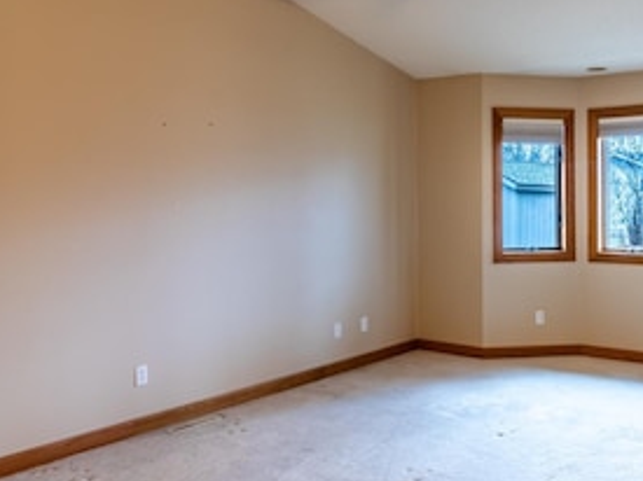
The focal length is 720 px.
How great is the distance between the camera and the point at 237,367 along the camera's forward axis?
508 cm

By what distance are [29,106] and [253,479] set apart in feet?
7.37

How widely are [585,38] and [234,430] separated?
137 inches

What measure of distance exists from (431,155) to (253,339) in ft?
7.59

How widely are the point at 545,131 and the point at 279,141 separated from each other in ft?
7.80

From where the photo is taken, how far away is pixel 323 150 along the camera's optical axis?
5.59 metres

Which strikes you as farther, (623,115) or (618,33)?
(623,115)

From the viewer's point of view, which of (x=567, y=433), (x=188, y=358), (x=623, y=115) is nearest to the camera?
(x=567, y=433)

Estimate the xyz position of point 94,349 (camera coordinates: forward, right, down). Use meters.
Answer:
(4.41, -1.22, 0.60)

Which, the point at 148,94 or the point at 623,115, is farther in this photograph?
the point at 623,115

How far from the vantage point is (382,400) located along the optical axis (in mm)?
5005

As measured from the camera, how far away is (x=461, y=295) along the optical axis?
20.2 feet

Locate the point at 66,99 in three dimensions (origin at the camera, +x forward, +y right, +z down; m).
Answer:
(4.23, -1.33, -0.77)

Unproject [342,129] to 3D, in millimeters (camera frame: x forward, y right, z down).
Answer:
(5736, 191, -877)

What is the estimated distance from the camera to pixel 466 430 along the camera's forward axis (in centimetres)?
427

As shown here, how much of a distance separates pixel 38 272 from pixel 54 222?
27 cm

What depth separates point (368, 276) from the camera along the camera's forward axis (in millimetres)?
6040

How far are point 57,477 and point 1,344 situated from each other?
0.73m

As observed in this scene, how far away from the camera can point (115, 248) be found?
4.47 m

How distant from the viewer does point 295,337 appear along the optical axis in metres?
5.45

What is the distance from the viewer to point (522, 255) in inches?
238

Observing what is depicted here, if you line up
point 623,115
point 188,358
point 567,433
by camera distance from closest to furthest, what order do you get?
point 567,433, point 188,358, point 623,115

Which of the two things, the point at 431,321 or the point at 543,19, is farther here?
the point at 431,321
